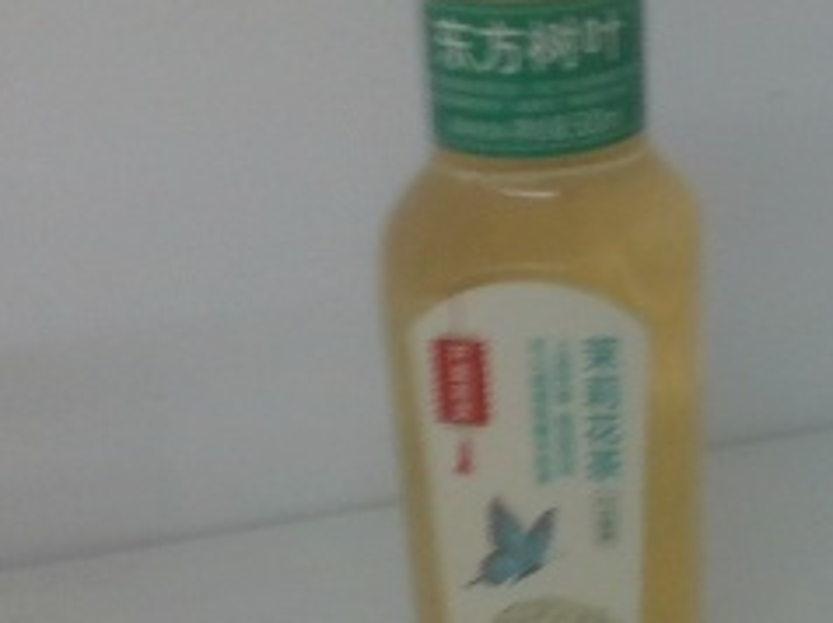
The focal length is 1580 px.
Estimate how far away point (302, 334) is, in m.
0.442
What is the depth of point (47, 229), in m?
0.412
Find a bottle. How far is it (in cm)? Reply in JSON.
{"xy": [544, 218], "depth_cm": 27.5}
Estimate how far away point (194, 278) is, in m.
0.428
